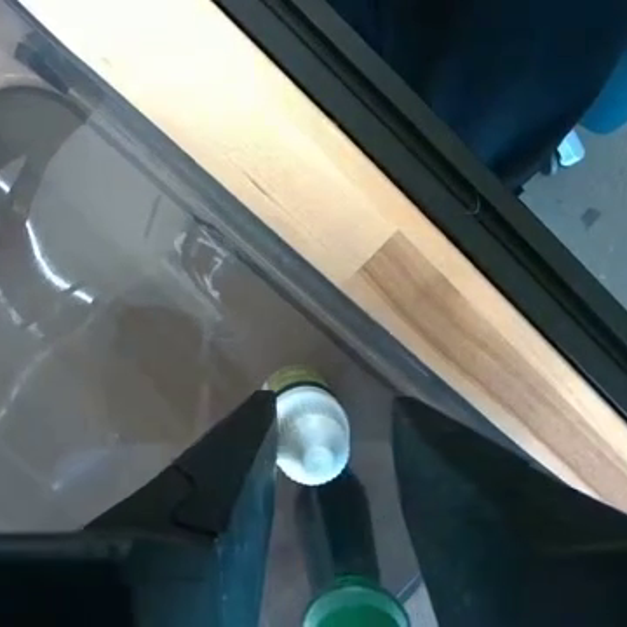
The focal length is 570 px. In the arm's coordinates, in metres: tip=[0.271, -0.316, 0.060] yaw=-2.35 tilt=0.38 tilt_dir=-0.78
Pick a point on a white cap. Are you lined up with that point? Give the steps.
White cap: at (310, 446)
Spot straight below the gripper: (334, 414)
Offset right in the image ≈ -0.004 m
Offset up in the image ≈ -0.006 m
Image right, in the arm's axes = (cos(yaw), sin(yaw)) = (cos(-2.35), sin(-2.35)) = (-0.703, -0.711)
Image up, in the arm's axes = (-sin(yaw), cos(yaw)) = (0.711, -0.703)
Move = offset right × image right + offset up × image up = -0.004 × (-0.703, -0.711) + (-0.006) × (0.711, -0.703) = (-0.001, 0.007) m
Target = tip + move = (0.271, -0.316) + (-0.001, 0.007) = (0.270, -0.309) m
Distance to move = √((-0.001)² + 0.007²) = 0.007 m
Lined up (within 0.02 m)? 0.007 < 0.02, so yes
